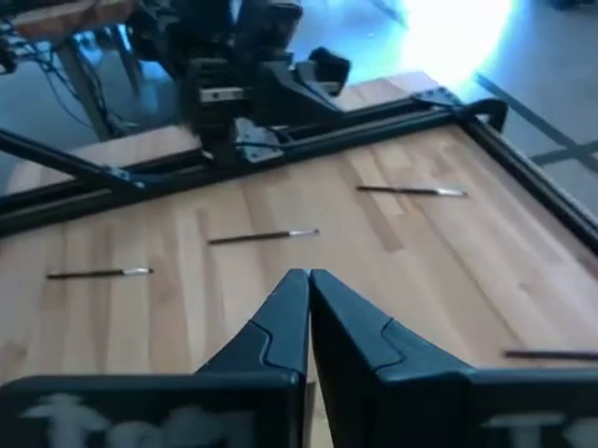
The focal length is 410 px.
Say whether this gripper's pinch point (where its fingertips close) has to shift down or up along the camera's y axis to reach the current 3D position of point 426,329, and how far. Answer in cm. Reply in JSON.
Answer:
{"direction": "down", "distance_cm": 8.7}

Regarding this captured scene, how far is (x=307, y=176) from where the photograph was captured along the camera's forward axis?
1.924 ft

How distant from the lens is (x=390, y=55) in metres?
2.545

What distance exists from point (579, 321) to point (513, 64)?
2389 mm

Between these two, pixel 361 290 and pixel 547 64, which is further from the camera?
pixel 547 64

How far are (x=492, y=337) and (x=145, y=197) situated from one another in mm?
468

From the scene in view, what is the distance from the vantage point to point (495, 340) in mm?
399

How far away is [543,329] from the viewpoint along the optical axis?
1.321 ft

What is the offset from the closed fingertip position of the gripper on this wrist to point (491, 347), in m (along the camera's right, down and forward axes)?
(0.178, 0.100, 0.284)

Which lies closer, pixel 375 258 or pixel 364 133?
pixel 375 258

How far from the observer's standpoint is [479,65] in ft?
7.797

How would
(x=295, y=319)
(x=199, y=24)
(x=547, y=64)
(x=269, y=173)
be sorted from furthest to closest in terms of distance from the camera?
(x=547, y=64), (x=269, y=173), (x=199, y=24), (x=295, y=319)

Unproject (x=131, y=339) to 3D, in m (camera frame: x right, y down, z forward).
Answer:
(-0.181, 0.124, 0.427)

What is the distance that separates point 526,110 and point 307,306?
2.320 meters

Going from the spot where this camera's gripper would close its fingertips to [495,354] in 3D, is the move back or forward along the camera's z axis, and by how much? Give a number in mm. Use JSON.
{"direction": "forward", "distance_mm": 280}

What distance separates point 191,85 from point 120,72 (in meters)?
2.378

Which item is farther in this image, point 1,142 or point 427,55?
point 427,55

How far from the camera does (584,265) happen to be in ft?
1.466

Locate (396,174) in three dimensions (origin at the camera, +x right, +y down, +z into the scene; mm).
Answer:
(135, -69, 572)

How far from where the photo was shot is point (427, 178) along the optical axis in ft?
1.839

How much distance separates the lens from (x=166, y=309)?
0.449 meters

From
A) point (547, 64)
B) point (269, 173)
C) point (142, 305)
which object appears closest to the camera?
point (142, 305)

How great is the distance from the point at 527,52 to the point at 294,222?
8.325 ft

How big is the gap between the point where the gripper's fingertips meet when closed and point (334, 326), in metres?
0.030

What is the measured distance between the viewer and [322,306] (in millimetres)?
87

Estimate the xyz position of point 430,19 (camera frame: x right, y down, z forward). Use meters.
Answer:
(0.921, -1.442, 2.871)
